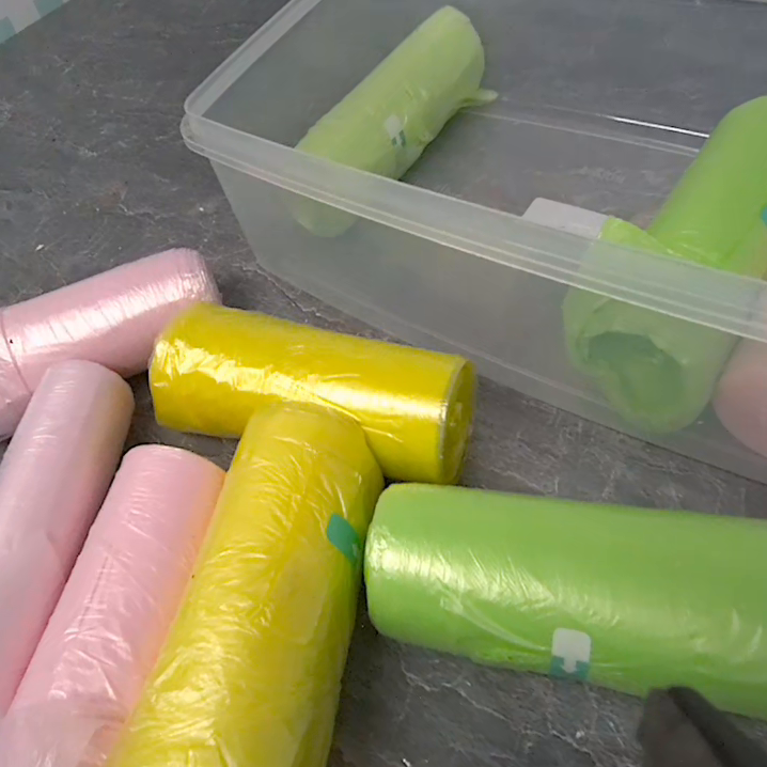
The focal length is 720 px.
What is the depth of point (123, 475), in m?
0.28
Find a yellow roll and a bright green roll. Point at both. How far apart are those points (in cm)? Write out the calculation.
Yellow roll: at (219, 758), depth ≈ 19.3 cm
Bright green roll: at (632, 598), depth ≈ 20.5 cm
Offset in the image plane ≈ 12.3 cm
Depth offset = 20.5 - 19.3 = 1.2 cm
Straight-line distance = √(offset in the image plane² + depth offset²) = √(12.3² + 1.2²) = 12.4 cm
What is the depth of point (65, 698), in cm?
22.2
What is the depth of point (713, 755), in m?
0.09
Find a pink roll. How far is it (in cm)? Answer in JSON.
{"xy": [98, 318], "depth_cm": 33.8}
